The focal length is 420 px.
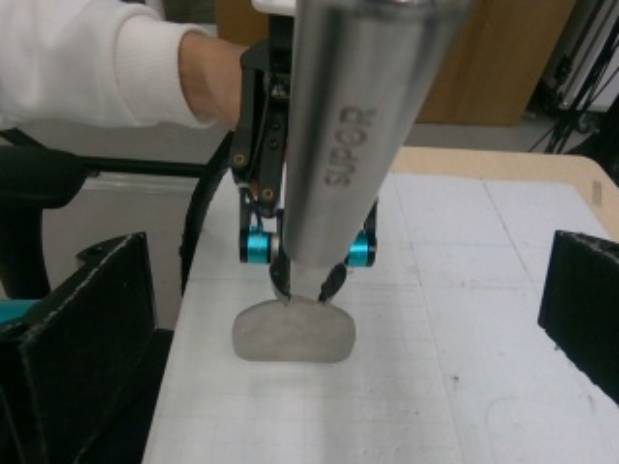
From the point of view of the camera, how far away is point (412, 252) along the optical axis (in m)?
0.489

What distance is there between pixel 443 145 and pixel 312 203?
1.887 m

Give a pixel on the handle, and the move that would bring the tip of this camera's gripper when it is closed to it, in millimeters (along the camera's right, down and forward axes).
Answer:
[347, 145], offset (2, -26, -15)

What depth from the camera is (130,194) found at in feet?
4.891

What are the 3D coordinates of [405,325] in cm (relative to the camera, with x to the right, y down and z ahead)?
(9.4, 9.3, 41.7)

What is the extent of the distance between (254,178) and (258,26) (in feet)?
6.018

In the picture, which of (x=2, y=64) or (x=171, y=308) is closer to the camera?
(x=2, y=64)

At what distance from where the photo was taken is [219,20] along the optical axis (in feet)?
5.978

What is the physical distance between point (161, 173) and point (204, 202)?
3.753 feet

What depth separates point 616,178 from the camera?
1356 millimetres

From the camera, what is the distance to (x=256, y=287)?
0.439 m

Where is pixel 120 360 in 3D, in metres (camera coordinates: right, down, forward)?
(-0.035, 0.024, 0.077)

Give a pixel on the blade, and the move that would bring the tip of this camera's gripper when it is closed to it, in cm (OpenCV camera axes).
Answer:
(296, 335), offset (-1.6, 6.7, 18.6)

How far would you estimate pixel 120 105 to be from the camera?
12.71 inches

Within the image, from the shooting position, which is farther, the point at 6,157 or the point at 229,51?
the point at 6,157

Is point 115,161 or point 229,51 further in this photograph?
point 115,161

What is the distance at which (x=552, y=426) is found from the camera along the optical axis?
14.01 inches

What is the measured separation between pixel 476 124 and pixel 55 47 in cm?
200.1

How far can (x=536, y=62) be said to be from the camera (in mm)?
1824
